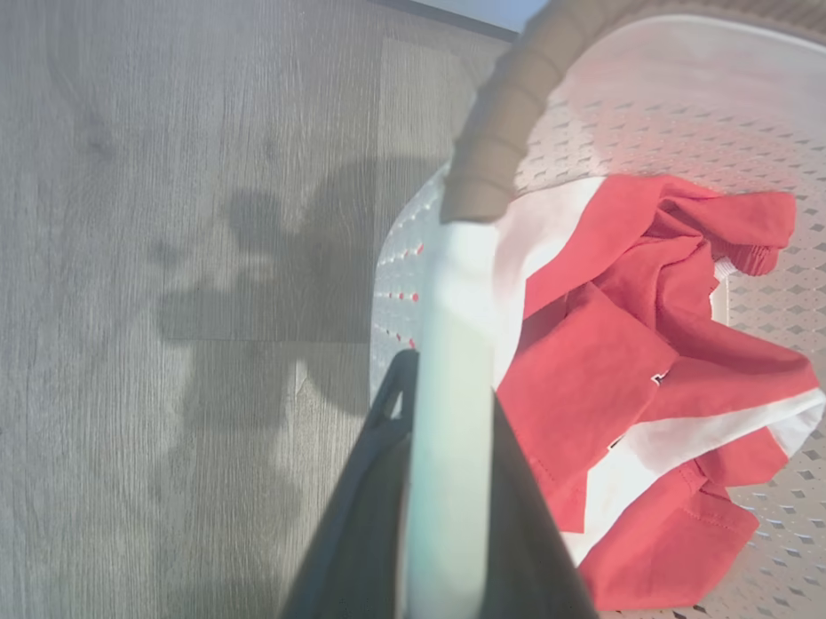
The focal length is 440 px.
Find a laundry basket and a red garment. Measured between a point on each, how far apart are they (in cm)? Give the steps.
Laundry basket: at (805, 99), depth ~ 14.2 cm
Red garment: at (631, 371), depth ~ 17.1 cm
Difference in the image plane ~ 10.7 cm
Depth difference = 17.1 - 14.2 = 2.9 cm
Total distance = sqrt(difference in the image plane**2 + depth difference**2) = sqrt(10.7**2 + 2.9**2) = 11.1 cm
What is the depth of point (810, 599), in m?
0.205
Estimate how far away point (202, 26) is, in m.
0.385
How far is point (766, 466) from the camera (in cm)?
18.8
